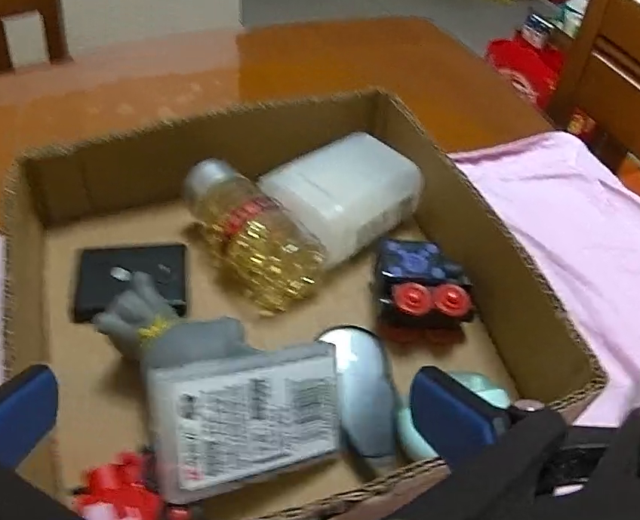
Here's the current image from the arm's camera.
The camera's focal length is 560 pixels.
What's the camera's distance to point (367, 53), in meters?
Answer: ~0.564 m
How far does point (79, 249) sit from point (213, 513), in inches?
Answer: ~7.0 in
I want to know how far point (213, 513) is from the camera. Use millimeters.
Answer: ~227 mm
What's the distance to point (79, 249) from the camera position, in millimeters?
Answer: ~316 mm
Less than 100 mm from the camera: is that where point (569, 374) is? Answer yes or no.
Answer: No
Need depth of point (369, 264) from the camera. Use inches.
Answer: ~13.4 in
